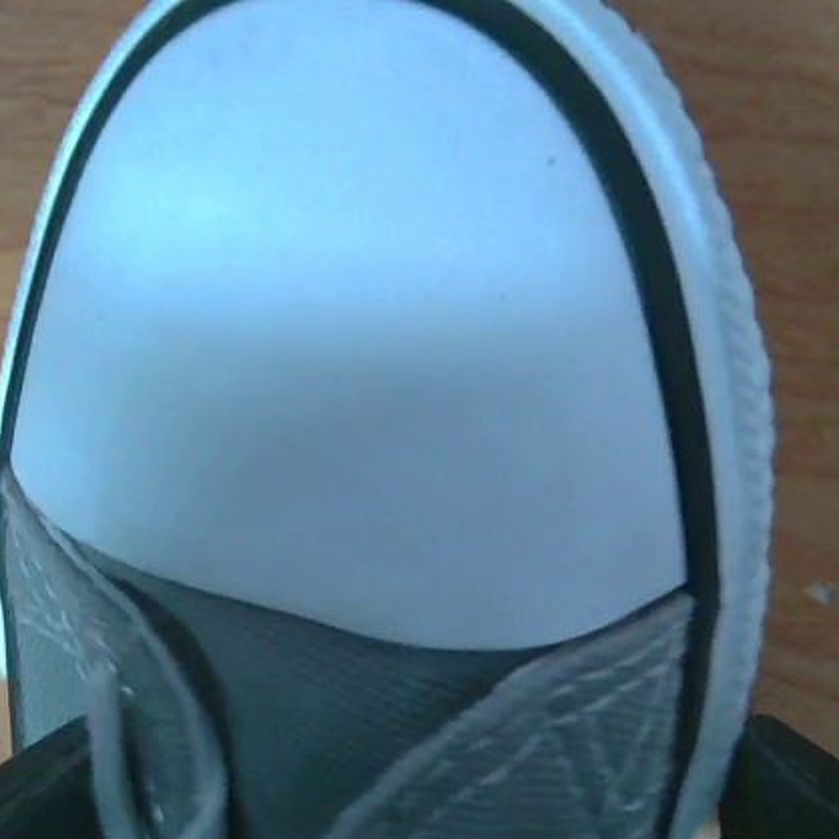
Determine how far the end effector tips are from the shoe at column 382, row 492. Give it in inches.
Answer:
1.8 in.
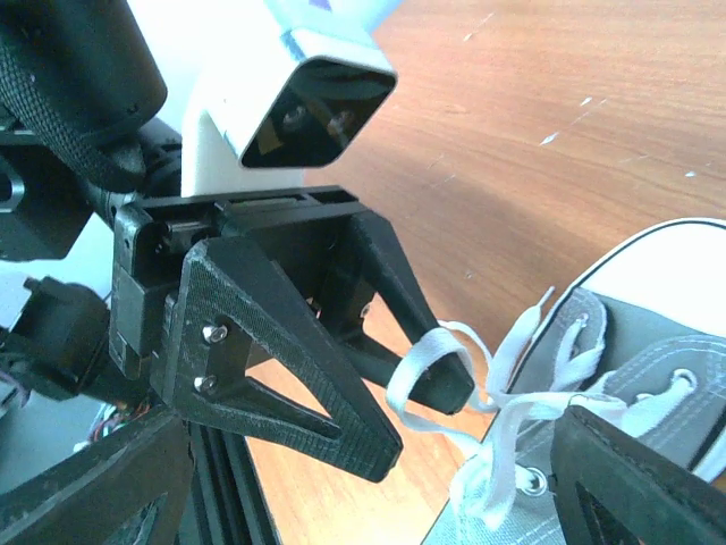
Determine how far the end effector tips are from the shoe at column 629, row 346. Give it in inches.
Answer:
5.1 in.
